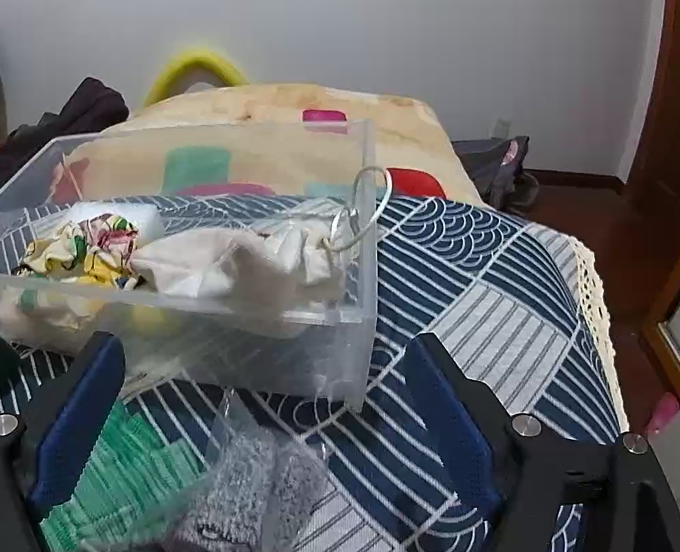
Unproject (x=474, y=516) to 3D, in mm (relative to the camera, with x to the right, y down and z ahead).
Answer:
(65, 109, 163)

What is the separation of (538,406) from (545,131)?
1.911 metres

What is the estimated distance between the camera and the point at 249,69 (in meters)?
1.418

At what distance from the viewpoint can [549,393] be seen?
19.9cm

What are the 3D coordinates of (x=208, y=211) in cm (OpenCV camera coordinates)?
(-10.3, -5.1, 31.7)

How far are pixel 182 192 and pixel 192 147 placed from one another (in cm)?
4.2

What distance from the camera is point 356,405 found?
201mm

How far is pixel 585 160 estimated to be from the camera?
1858 mm

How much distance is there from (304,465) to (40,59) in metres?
1.826

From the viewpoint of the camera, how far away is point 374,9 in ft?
4.341

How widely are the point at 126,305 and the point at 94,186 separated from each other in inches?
7.61

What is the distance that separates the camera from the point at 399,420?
201mm

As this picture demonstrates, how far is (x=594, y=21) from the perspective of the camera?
1.380m

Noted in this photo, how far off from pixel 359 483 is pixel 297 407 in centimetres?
5.2

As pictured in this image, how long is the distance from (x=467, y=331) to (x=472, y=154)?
1.484 m

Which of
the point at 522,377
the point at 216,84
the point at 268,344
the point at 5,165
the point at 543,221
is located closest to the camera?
the point at 268,344

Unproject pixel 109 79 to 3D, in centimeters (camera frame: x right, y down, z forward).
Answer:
(-88.2, -76.7, 133.9)

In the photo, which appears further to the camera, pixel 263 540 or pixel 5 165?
pixel 5 165

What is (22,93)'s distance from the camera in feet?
4.193

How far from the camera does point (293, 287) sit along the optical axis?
0.152m

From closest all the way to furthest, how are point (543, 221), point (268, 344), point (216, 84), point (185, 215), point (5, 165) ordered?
point (268, 344)
point (185, 215)
point (5, 165)
point (216, 84)
point (543, 221)

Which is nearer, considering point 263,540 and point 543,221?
point 263,540

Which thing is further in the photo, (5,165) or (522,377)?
(5,165)
